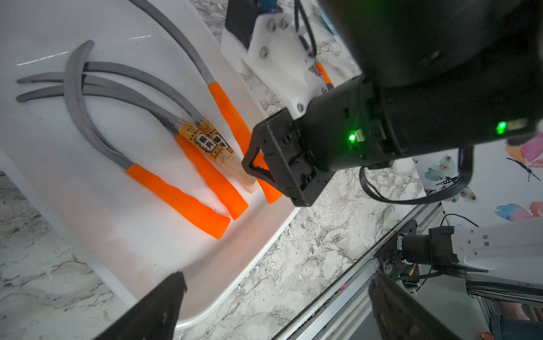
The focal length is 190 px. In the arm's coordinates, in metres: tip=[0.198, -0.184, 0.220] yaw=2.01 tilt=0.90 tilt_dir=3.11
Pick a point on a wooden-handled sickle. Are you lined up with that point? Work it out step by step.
Wooden-handled sickle: at (227, 156)
Going straight down, the gripper lands at: (201, 252)
Error right in the image ~ 0.016 m
Error up in the image ~ 0.124 m
Image right, in the arm's axes = (cos(yaw), sin(yaw)) = (cos(2.01), sin(2.01)) = (-0.425, 0.905)
Image up, in the arm's axes = (-sin(yaw), cos(yaw)) = (-0.905, -0.425)
Move = error right * image right + error up * image up = 0.016 * (-0.425, 0.905) + 0.124 * (-0.905, -0.425) = (-0.119, -0.038) m
Target = tip + move = (0.198, -0.184) + (-0.119, -0.038) = (0.079, -0.222) m
Distance to move = sqrt((-0.119)**2 + (-0.038)**2) = 0.125 m
Lined up (within 0.02 m)? 0.125 >= 0.02, so no
